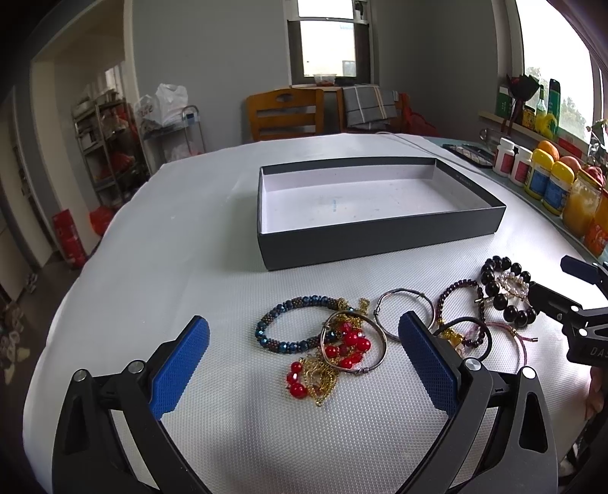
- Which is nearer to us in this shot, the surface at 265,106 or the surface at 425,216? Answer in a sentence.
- Of the surface at 265,106 and the surface at 425,216, the lower depth value goes to the surface at 425,216.
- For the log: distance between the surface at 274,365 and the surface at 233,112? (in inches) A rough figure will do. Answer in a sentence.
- The estimated distance from the surface at 233,112 to the surface at 274,365 is 53 inches.
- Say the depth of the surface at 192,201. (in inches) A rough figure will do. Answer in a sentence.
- In camera coordinates, the surface at 192,201 has a depth of 14 inches.
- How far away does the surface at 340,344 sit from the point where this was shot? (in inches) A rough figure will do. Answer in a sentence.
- The surface at 340,344 lies at roughly 6 inches from the camera.
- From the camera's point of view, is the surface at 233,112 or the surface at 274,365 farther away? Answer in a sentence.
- Comparing how far the surface at 274,365 and the surface at 233,112 are from the camera, the farther is the surface at 233,112.
